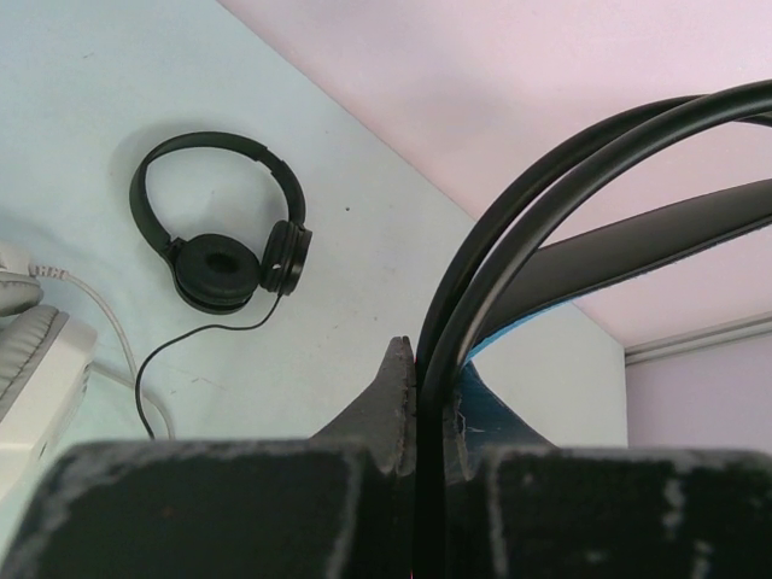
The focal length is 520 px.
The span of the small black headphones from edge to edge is 16 cm.
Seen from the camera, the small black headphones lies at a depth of 44 cm.
